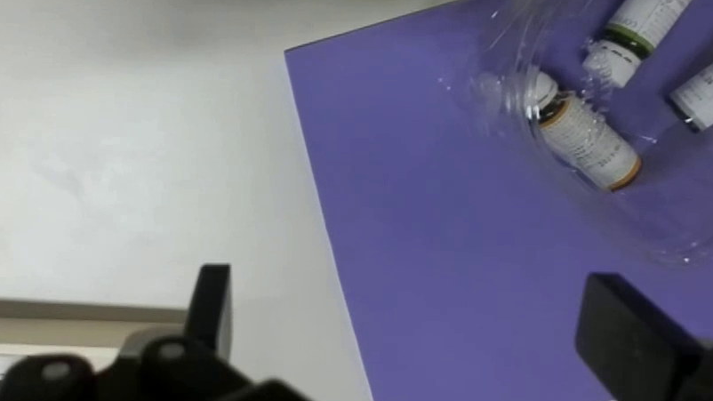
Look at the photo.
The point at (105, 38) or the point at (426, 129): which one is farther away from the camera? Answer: point at (426, 129)
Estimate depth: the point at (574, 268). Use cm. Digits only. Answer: 39.3
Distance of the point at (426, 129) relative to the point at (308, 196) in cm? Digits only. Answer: 6.9
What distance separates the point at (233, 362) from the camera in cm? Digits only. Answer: 36.0
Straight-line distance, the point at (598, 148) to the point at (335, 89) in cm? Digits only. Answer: 13.1
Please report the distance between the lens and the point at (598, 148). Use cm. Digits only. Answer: 33.4
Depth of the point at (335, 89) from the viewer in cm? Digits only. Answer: 32.3
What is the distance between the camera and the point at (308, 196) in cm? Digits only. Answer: 33.9
